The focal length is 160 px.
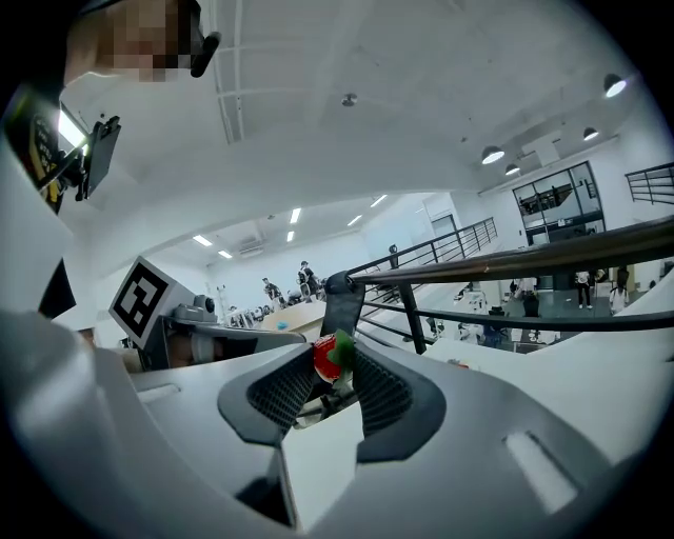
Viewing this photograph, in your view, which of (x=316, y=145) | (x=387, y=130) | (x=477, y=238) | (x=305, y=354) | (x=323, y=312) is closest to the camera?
(x=305, y=354)

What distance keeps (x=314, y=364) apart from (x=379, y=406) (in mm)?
49

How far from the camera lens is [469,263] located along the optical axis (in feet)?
1.47

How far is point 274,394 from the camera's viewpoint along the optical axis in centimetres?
6.1

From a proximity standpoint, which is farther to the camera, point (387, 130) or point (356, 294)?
point (387, 130)

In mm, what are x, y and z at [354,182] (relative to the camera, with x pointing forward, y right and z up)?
(2464, 302, 1411)

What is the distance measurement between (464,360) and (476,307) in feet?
16.85

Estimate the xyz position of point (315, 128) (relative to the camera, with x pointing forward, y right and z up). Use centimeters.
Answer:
(217.2, -35.2, 232.9)

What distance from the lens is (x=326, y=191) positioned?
231.4 cm

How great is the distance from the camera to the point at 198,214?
64.40 inches

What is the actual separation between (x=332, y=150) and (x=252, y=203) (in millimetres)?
1569

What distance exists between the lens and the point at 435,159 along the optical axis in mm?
3210

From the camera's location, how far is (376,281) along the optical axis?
99.7 centimetres

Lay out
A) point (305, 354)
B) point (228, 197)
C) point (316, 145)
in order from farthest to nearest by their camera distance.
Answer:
point (316, 145) > point (228, 197) > point (305, 354)

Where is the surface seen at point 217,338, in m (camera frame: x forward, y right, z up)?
(0.111, -0.102, -0.062)

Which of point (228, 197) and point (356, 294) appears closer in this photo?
point (356, 294)

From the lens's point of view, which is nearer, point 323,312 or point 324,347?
point 324,347

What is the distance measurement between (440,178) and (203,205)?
4966mm

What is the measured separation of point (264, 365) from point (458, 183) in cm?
574.3

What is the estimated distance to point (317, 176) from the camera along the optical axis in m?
2.24

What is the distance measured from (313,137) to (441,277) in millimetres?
2817

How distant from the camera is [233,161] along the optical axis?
1.79m

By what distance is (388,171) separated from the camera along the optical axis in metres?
2.71
